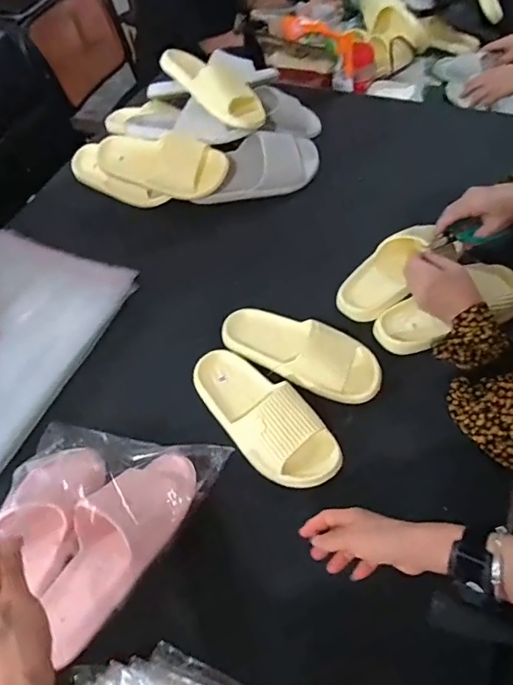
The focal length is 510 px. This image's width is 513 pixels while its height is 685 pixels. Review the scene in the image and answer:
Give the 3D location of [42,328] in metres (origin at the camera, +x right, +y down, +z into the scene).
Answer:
(-0.347, -0.022, 0.823)

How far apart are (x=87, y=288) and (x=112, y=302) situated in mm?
65

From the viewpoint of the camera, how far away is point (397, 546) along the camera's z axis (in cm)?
48.3

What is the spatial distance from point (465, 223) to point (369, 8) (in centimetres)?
106.9

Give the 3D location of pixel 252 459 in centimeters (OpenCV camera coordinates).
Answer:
(-0.5, 15.4, 66.6)

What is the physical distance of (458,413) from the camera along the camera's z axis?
2.217ft

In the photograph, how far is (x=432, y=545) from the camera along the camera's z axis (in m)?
0.463

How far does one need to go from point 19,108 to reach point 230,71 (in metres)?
0.623

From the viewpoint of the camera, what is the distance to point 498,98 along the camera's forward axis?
1.284 m

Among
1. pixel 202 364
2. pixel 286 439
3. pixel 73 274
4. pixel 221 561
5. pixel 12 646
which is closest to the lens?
pixel 12 646

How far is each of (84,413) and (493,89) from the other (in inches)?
47.28

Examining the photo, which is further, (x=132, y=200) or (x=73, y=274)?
(x=132, y=200)

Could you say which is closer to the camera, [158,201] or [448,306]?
[448,306]

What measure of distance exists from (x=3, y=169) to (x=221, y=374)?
2.824 feet

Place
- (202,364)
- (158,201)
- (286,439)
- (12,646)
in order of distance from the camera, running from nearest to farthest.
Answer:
(12,646) → (286,439) → (202,364) → (158,201)

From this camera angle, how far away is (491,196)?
75.8cm

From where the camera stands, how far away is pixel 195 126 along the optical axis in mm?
948

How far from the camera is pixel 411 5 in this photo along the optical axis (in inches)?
58.48

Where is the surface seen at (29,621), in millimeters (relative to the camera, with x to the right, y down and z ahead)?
(-161, 197, 358)

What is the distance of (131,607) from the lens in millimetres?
564

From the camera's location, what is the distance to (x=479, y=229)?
0.784 m

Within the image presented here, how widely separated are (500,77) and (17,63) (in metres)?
1.196

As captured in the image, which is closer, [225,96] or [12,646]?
[12,646]
